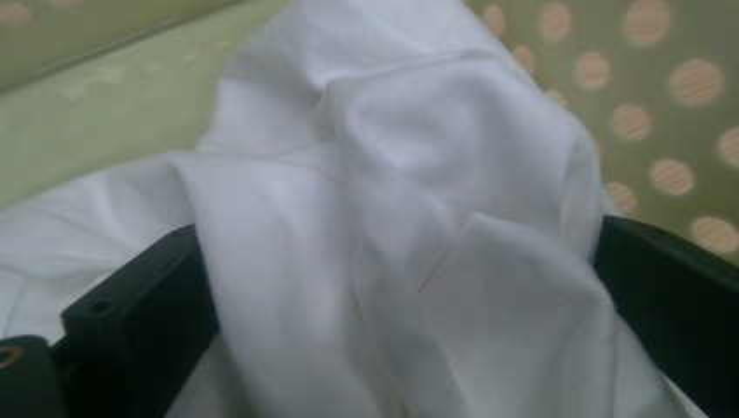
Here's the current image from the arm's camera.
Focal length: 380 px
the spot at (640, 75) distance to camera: 3 inches.
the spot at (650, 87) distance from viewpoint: 3 inches.
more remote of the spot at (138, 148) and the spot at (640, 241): The spot at (138, 148).
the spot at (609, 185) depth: 3 inches.
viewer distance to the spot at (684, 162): 3 inches.
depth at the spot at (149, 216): 4 inches.
